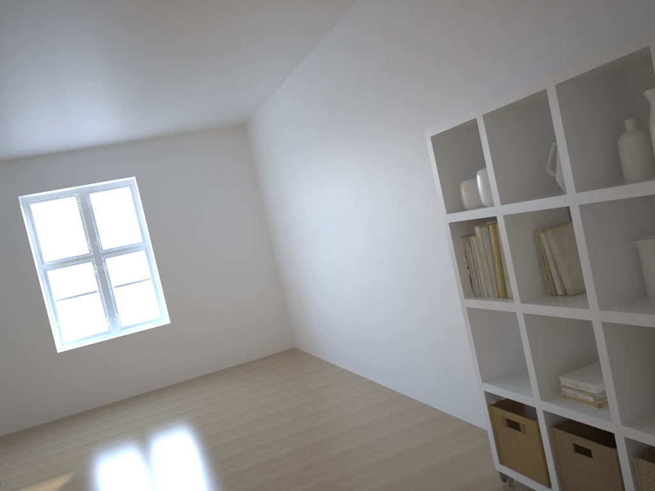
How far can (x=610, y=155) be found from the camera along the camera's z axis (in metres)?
1.97

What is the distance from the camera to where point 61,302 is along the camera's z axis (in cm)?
633

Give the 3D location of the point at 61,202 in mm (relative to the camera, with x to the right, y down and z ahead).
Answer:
(-2980, -585, 6359)

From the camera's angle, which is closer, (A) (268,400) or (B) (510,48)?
(B) (510,48)

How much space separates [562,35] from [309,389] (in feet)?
12.1

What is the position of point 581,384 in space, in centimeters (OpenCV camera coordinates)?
(98, 50, 218)

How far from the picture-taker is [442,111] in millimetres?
3097

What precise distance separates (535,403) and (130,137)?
5181 mm

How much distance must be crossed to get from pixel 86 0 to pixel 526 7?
2118mm

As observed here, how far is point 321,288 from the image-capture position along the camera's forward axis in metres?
5.61

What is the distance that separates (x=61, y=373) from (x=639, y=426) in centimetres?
576

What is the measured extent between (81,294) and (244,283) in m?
1.83

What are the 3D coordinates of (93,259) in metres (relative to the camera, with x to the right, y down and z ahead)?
(-2.65, 0.05, 6.44)

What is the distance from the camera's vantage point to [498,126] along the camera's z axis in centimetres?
229

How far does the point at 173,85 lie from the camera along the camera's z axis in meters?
4.63

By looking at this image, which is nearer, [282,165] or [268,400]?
[268,400]

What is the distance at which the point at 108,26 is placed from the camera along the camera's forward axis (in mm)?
3226

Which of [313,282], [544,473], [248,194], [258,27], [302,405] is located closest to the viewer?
[544,473]

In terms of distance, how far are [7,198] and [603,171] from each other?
588 centimetres

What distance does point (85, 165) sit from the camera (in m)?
6.22

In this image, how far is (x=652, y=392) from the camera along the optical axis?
6.61 ft

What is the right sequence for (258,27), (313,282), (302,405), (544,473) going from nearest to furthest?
(544,473)
(258,27)
(302,405)
(313,282)

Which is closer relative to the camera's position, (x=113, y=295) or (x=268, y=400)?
(x=268, y=400)
